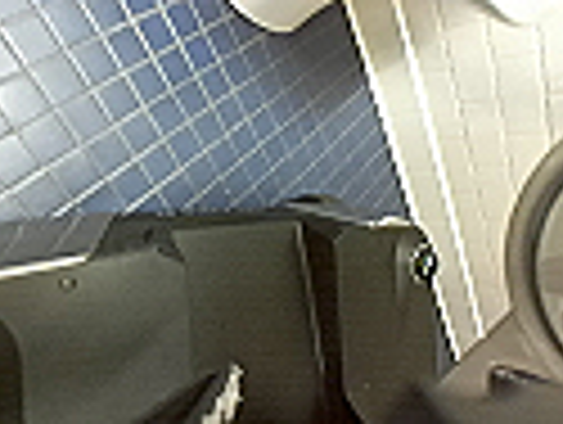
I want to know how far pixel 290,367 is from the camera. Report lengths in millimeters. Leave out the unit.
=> 445
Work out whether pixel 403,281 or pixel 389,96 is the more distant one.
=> pixel 389,96
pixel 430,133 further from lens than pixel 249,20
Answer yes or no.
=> Yes.
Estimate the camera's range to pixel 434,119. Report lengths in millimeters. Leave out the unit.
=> 922
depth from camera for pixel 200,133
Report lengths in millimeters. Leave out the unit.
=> 649
